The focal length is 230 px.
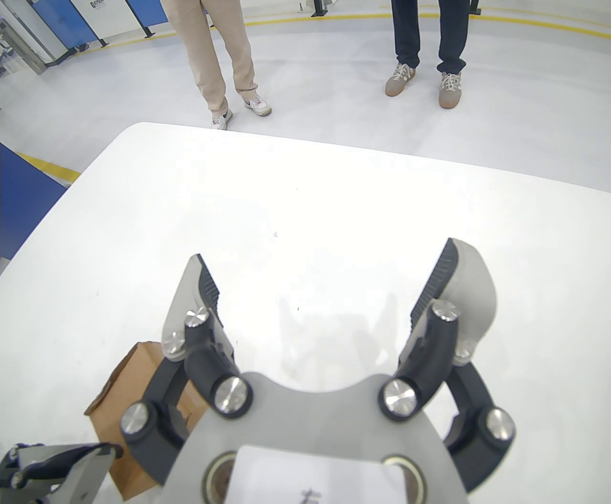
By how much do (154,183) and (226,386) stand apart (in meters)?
0.469

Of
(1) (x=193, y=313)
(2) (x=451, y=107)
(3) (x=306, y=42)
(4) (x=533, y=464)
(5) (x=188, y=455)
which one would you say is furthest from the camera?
(3) (x=306, y=42)

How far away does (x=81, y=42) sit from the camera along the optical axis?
322.2cm

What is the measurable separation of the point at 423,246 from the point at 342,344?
0.146 metres

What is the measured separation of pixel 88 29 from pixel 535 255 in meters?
5.711

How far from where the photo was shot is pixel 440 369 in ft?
0.202

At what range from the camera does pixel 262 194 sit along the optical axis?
1.162 feet

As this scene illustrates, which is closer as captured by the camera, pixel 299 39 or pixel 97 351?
pixel 97 351

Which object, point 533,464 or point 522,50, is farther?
point 522,50

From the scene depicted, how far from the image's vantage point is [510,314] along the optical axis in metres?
0.222

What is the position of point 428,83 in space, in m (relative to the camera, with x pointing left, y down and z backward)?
(-0.728, -0.959, -1.402)

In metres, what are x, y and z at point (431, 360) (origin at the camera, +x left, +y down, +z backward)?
(-0.034, 0.035, -0.063)

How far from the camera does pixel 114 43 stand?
10.659 feet

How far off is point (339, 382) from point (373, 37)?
8.099 feet

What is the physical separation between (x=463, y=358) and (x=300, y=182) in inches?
12.41

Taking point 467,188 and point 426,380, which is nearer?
point 426,380

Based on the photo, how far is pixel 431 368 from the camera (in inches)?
2.42

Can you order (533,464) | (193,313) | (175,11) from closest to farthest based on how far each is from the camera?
(193,313), (533,464), (175,11)

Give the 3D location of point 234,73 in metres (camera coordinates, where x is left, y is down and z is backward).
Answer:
(0.483, -1.020, -1.385)

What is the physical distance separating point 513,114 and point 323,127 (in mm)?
1008

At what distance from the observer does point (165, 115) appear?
69.71 inches

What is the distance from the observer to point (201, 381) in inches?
2.49

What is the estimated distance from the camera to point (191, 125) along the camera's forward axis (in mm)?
1635
